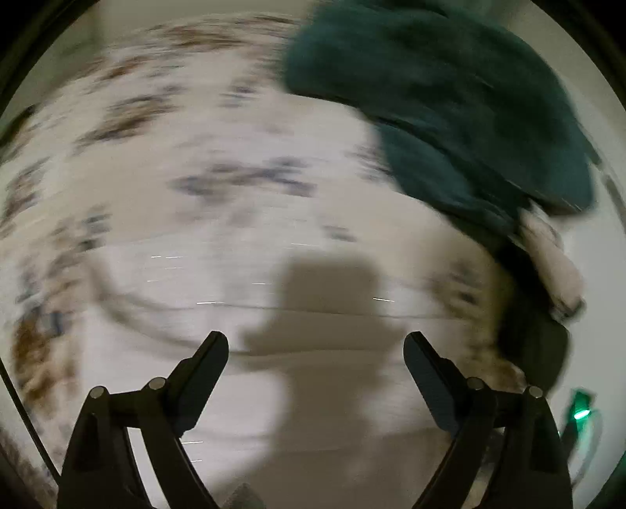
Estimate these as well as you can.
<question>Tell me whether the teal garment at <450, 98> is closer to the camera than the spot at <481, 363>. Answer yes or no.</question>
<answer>no</answer>
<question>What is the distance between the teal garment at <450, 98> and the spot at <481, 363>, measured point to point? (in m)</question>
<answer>Estimated: 0.514 meters.</answer>
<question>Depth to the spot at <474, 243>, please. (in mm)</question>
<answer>The spot at <474, 243> sits about 365 millimeters away.</answer>
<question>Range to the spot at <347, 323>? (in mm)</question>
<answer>It's about 265 millimeters away.</answer>
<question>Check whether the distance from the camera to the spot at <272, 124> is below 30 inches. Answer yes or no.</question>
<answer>yes</answer>
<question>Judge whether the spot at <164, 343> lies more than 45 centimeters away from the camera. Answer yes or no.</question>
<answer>no</answer>
